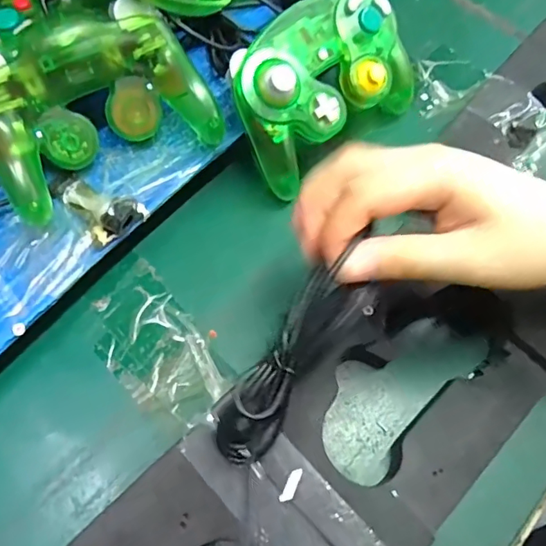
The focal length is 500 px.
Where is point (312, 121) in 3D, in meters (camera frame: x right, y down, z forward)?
(0.025, -0.097, 0.327)

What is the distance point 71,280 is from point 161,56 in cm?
14.6

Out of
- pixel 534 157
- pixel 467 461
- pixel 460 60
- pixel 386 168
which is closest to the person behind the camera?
pixel 386 168

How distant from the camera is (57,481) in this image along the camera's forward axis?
285 millimetres

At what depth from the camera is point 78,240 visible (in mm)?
302

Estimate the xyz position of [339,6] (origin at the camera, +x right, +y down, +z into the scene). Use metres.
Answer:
(0.044, -0.175, 0.335)

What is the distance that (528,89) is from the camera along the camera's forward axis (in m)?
0.376

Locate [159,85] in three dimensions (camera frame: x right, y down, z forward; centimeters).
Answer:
(-7.1, -11.8, 31.8)

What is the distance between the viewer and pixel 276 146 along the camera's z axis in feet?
1.084

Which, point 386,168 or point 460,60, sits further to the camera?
point 460,60

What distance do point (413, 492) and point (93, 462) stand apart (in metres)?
0.179

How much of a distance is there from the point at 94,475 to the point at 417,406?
0.196 m

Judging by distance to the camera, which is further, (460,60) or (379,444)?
(460,60)

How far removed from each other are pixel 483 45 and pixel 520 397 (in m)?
0.307

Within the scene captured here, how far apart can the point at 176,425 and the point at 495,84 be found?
327 mm

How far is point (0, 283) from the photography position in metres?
0.295

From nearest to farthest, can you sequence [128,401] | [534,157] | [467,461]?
1. [467,461]
2. [128,401]
3. [534,157]

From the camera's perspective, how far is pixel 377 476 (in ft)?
0.959

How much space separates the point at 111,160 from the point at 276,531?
242 millimetres

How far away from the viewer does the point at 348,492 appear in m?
0.261

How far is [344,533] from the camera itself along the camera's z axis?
25.0 cm

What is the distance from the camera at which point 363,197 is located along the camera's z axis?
20.9 cm
